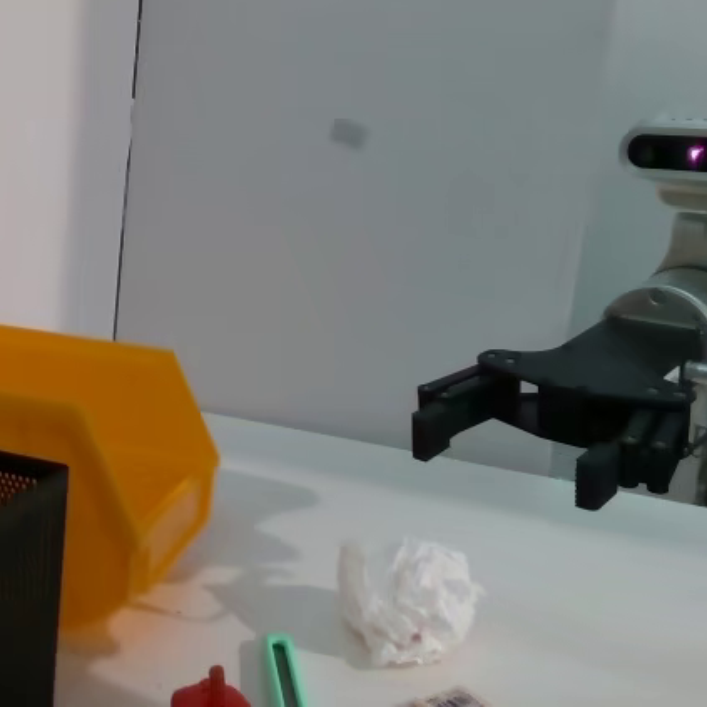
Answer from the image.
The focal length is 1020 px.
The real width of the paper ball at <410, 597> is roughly 7.1 cm.
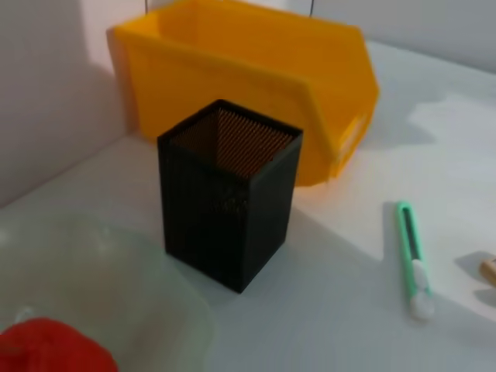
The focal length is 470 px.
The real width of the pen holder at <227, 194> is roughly 10.1 cm.
